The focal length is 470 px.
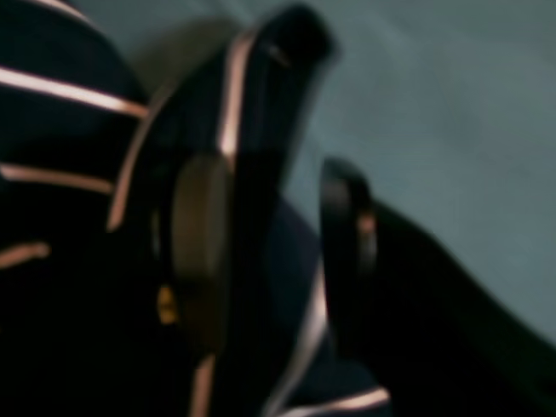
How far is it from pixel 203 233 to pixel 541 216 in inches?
4.83

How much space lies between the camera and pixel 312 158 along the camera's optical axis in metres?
0.157

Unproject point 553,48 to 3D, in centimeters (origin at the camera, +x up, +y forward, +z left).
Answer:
(5.2, 15.5, -9.0)

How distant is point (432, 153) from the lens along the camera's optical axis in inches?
6.14

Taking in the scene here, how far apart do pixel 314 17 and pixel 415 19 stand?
1.32 inches

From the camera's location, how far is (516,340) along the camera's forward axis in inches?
2.45

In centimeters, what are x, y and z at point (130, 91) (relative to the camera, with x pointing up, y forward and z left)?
(3.4, 13.7, 4.3)

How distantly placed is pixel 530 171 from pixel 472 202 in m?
0.021

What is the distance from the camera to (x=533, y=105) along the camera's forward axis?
0.155 meters

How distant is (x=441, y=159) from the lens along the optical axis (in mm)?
156

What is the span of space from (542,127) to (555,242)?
39 mm

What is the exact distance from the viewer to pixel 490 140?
0.155 meters

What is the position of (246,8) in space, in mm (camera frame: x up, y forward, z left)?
(67, 157, 11)

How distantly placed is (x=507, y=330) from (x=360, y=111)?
0.343 feet

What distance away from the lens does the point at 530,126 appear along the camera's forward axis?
155 mm

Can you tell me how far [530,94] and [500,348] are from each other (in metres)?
0.122

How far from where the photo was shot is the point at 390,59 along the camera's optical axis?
0.156 m

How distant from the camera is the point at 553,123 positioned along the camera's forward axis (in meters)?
0.155
